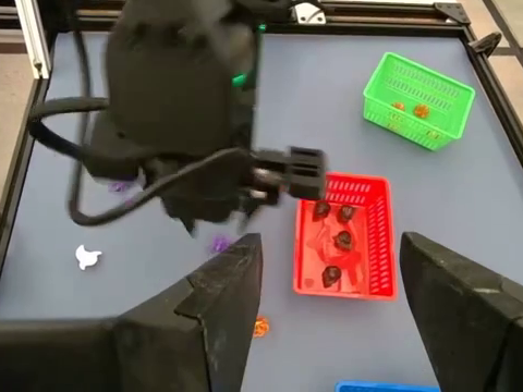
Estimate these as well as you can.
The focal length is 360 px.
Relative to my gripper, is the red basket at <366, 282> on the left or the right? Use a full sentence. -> Relative to my fingers, the red basket at <366, 282> is on my right.
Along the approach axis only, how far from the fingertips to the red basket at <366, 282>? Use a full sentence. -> The gripper's remaining advance to be level with the red basket at <366, 282> is 277 millimetres.
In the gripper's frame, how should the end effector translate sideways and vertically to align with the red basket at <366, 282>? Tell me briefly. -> You'd move 76 millimetres to the right and 199 millimetres down.
